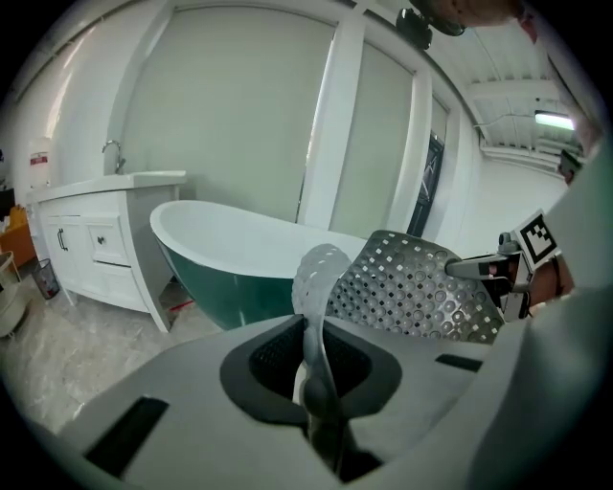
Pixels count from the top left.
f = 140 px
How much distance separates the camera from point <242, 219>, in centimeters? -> 83.4 cm
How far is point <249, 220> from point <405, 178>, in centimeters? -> 154.5 cm
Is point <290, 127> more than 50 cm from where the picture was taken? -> Yes
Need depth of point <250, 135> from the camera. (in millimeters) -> 839 mm
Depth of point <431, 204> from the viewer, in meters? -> 1.714 m
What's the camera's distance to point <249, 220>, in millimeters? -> 856 mm
